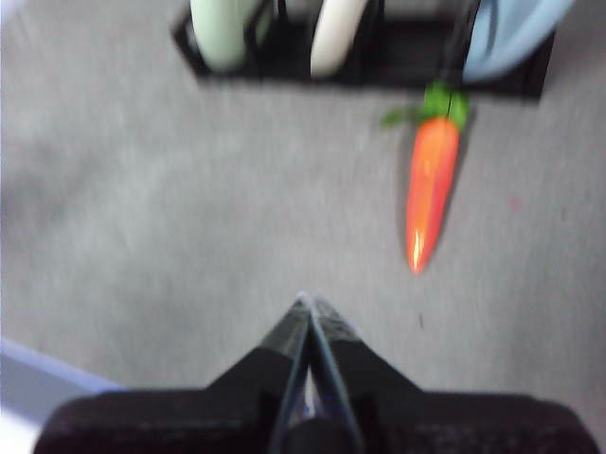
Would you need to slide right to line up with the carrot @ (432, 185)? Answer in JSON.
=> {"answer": true}
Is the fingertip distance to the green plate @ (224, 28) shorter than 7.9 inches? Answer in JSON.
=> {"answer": false}
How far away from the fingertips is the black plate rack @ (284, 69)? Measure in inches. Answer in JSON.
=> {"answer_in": 16.4}
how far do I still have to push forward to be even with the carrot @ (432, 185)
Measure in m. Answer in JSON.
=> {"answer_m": 0.233}
